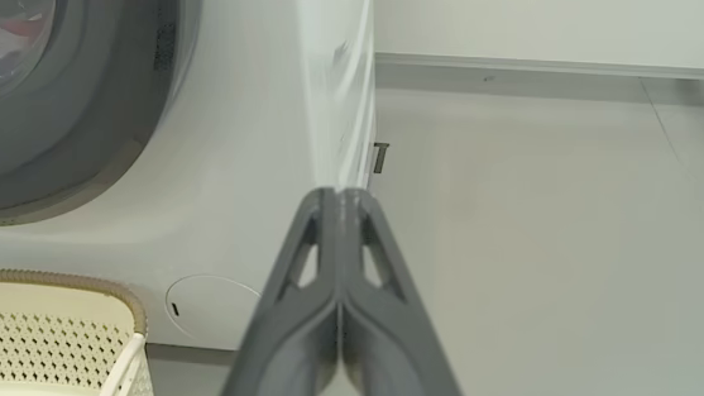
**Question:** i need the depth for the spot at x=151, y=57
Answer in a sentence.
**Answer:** The camera is 38.2 centimetres from the spot at x=151, y=57.

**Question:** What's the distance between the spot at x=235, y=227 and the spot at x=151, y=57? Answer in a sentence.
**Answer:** I'd say 18.2 centimetres.

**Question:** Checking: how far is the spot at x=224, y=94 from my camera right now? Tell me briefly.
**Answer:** 44.6 centimetres from the camera.

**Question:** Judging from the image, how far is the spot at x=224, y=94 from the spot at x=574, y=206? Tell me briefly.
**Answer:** Around 57.8 centimetres.

